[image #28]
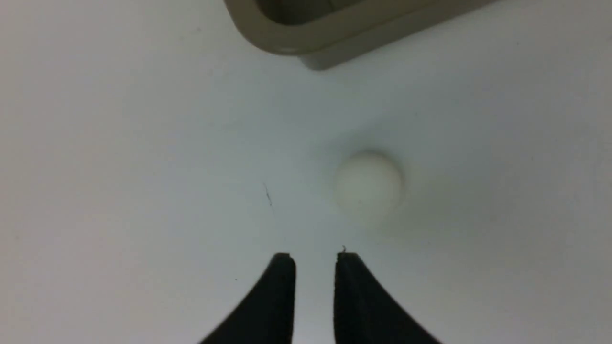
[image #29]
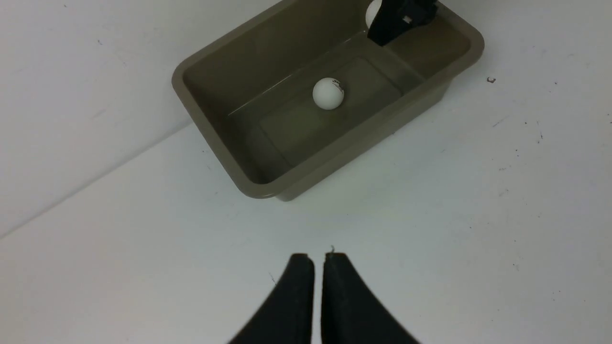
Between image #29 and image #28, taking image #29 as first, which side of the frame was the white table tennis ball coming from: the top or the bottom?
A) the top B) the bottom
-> A
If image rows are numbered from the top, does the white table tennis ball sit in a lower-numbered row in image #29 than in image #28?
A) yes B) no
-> A
